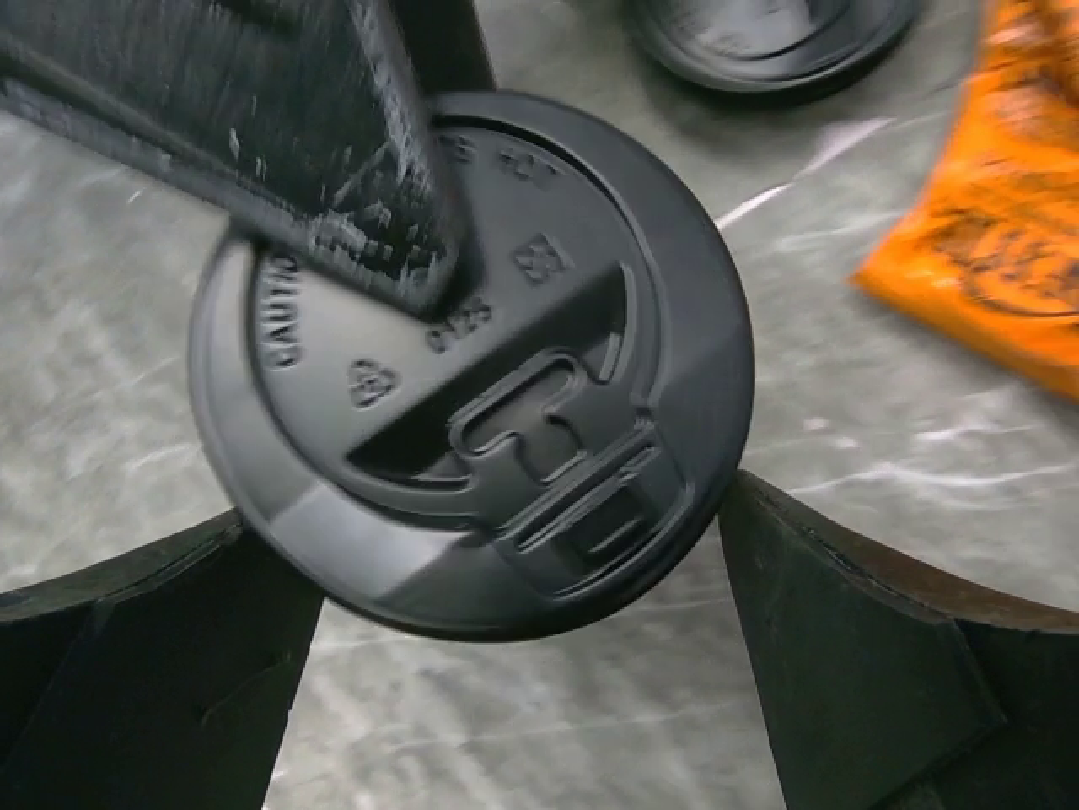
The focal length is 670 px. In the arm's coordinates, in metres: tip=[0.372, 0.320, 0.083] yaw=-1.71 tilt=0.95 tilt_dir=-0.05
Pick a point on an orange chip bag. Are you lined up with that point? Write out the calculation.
Orange chip bag: pixel (980, 262)
Going straight down, the gripper lands at: (528, 483)
Gap right in the image ≈ 0.120 m
Gap up in the image ≈ 0.060 m
Image right, in the arm's axes = (cos(yaw), sin(yaw)) = (cos(-1.71), sin(-1.71)) = (-0.139, -0.990)
Image up, in the arm's axes = (-sin(yaw), cos(yaw)) = (0.990, -0.139)
Move = gap right * image right + gap up * image up = 0.120 * (-0.139, -0.990) + 0.060 * (0.990, -0.139) = (0.043, -0.127) m
Goal = tip + move = (0.372, 0.320) + (0.043, -0.127) = (0.415, 0.193) m
Length of the move = sqrt(0.043^2 + (-0.127)^2) = 0.134 m
Lined up (within 0.02 m)? 0.134 >= 0.02, so no
